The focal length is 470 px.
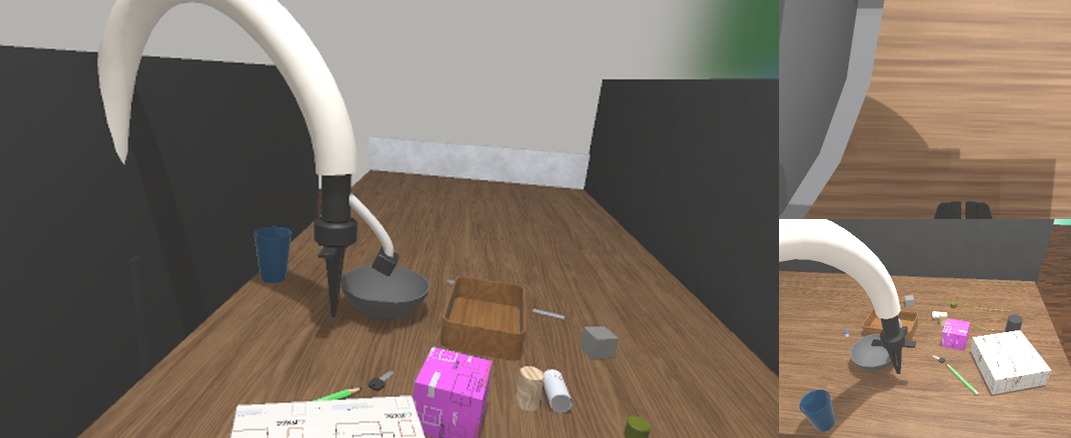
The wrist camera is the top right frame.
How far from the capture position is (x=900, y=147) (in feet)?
0.410

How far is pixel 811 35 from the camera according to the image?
8.4 cm

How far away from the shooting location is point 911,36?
0.365 ft

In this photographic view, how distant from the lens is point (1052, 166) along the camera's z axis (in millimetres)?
125
